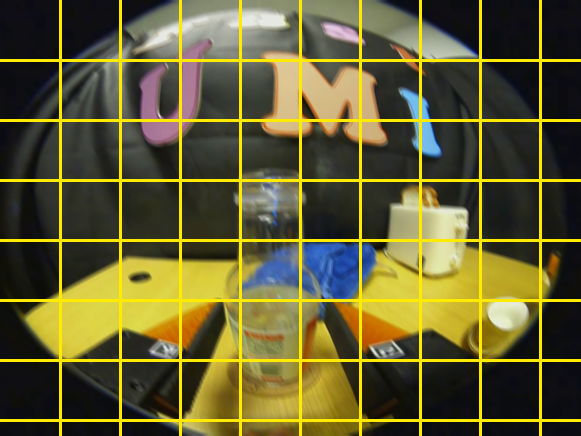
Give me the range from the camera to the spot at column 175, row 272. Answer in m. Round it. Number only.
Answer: 0.35
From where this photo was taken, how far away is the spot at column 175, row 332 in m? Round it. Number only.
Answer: 0.08
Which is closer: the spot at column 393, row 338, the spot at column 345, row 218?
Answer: spot at column 393, row 338
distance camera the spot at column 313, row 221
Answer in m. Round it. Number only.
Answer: 0.46
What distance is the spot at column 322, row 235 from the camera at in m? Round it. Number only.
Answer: 0.47
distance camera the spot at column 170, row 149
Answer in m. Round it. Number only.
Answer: 0.36
